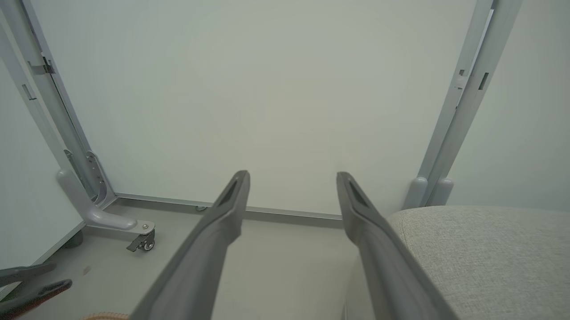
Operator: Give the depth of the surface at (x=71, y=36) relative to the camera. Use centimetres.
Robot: From where the picture was taken, the surface at (x=71, y=36) is about 48.5 cm away.
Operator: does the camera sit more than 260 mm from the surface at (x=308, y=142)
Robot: yep
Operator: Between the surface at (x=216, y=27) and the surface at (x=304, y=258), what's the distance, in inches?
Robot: The 3D distance between the surface at (x=216, y=27) and the surface at (x=304, y=258) comes to 24.1 in.
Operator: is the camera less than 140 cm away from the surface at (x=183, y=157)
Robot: yep
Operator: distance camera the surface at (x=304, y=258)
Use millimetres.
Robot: Measured from the camera, the surface at (x=304, y=258) is 615 mm away.
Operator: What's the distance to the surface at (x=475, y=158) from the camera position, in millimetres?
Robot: In camera coordinates, the surface at (x=475, y=158) has a depth of 514 mm.
